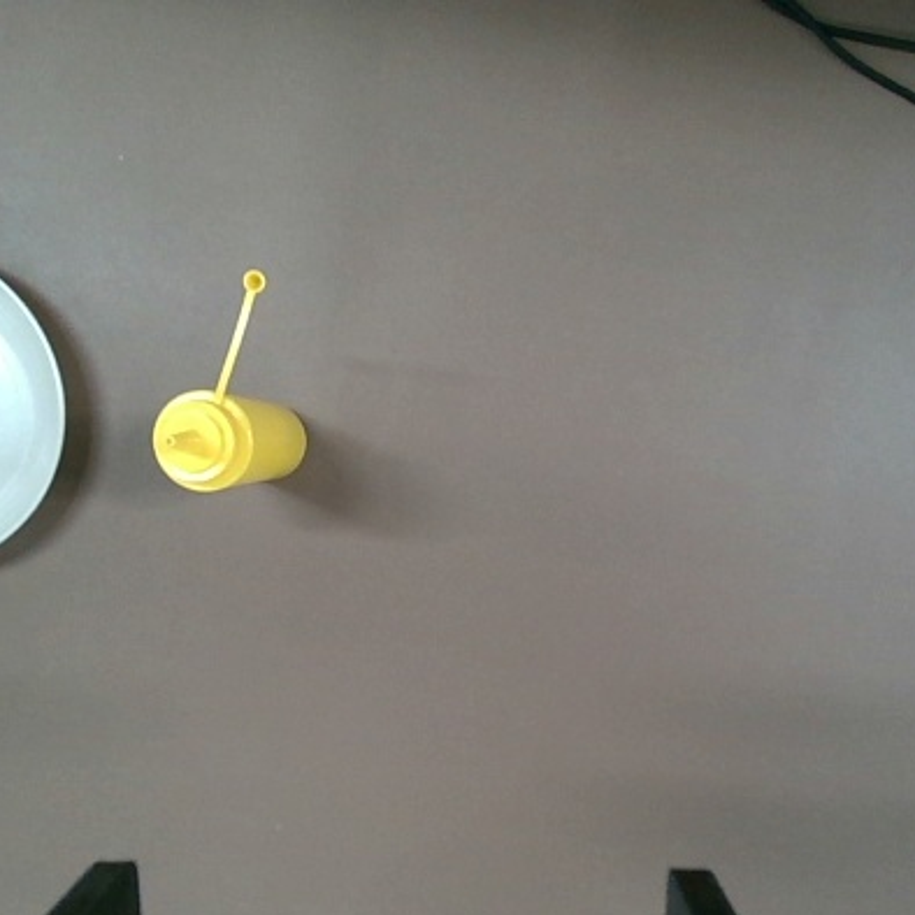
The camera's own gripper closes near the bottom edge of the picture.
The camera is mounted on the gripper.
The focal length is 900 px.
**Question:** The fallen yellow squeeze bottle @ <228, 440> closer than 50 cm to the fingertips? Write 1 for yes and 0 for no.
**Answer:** 1

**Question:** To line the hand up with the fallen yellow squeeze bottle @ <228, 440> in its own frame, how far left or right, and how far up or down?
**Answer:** 9.8 cm left, then 8.6 cm up

